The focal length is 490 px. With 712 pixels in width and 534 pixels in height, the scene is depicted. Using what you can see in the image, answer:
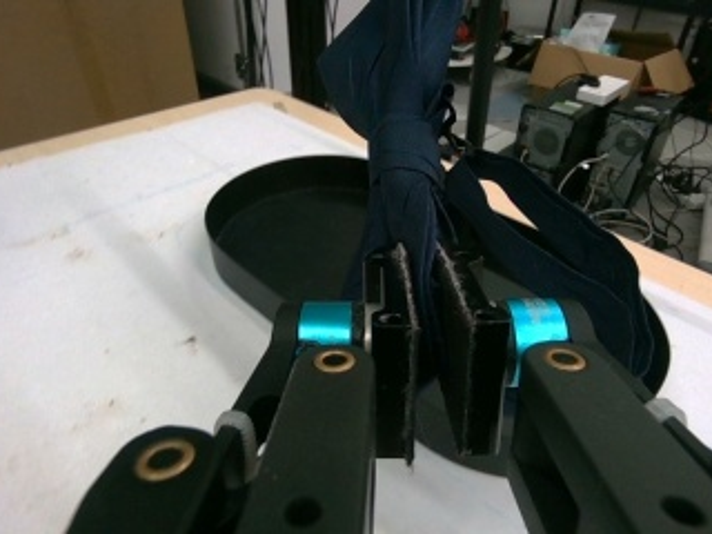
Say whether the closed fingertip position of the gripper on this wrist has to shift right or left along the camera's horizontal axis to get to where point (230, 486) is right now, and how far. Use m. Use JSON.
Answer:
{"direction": "left", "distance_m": 0.027}

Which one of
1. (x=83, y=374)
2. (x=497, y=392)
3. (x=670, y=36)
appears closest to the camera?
(x=497, y=392)

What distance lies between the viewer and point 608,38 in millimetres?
2339

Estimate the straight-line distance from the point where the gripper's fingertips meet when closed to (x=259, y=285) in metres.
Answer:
0.168

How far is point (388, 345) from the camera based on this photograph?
0.079 m

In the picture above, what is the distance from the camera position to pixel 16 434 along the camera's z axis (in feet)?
0.733

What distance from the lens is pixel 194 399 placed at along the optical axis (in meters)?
0.240

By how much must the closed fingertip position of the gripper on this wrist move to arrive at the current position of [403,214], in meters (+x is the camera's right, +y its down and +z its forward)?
(-0.003, -0.016, -0.020)

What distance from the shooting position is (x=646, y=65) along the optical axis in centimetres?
209.6

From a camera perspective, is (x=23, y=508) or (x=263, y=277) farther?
(x=263, y=277)

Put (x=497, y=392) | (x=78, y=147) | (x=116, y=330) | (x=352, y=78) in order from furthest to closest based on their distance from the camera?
(x=78, y=147)
(x=116, y=330)
(x=352, y=78)
(x=497, y=392)

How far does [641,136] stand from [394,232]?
1646 millimetres

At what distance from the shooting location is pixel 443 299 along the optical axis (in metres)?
0.087

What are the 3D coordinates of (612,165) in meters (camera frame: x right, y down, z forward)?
(0.834, -0.328, 1.538)

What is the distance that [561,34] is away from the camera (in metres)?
2.384

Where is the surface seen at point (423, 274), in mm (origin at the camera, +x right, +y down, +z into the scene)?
(13, 1, 91)

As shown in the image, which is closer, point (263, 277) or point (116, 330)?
point (116, 330)

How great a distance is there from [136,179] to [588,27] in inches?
98.70

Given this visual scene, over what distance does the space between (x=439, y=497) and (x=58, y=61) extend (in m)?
1.911

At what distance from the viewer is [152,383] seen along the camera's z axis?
247 mm

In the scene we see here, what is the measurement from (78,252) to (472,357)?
335 mm

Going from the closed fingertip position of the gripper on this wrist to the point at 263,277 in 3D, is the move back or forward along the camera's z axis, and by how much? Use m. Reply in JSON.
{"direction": "forward", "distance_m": 0.204}

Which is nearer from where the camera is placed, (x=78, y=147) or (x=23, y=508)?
(x=23, y=508)

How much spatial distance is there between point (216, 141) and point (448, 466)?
390mm

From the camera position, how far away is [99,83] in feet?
5.643

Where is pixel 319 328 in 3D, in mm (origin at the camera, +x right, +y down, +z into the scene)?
(-6, 10, 82)

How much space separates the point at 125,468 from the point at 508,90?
2.886 metres
